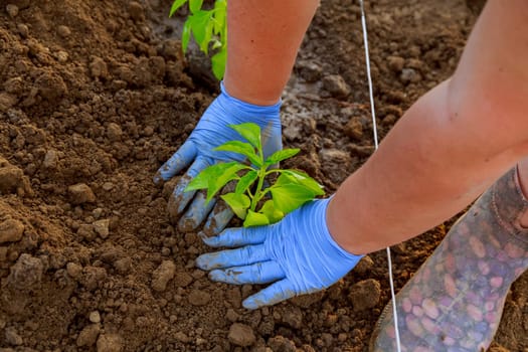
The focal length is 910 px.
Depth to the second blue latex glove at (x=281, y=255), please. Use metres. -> 1.090
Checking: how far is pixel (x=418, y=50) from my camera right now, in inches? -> 55.4
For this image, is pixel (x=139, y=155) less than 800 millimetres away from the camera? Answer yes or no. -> no
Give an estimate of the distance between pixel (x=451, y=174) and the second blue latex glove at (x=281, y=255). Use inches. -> 10.7
